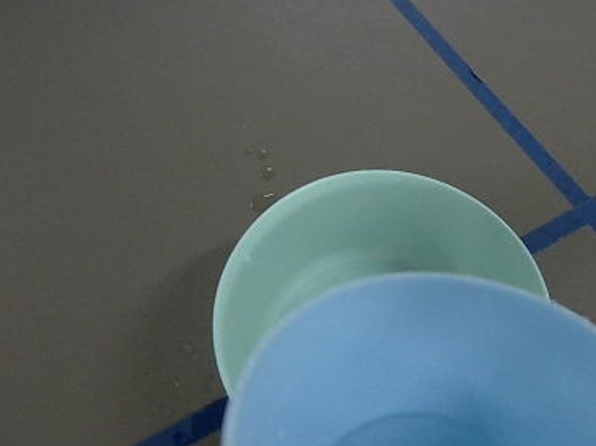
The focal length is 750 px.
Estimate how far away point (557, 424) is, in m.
0.19
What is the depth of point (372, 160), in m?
0.36
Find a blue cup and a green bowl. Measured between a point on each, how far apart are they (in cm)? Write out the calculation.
Blue cup: at (461, 378), depth ≈ 18.7 cm
Green bowl: at (333, 246), depth ≈ 31.0 cm
Gap across the image ≈ 3.9 cm
Depth gap = 31.0 - 18.7 = 12.3 cm
Straight-line distance = sqrt(gap across the image^2 + depth gap^2) = sqrt(3.9^2 + 12.3^2) = 12.9 cm
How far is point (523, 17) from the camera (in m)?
0.43
